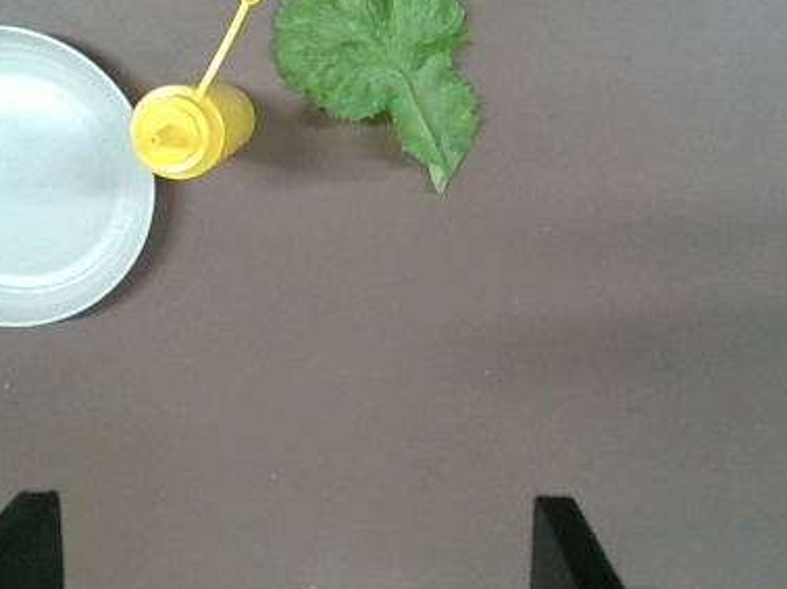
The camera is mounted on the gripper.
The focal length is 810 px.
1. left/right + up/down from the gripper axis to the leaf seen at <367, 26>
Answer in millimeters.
21 mm to the right, 143 mm up.
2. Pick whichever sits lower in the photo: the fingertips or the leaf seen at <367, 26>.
The fingertips.
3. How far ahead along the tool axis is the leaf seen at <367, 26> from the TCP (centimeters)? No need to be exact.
About 37 cm.
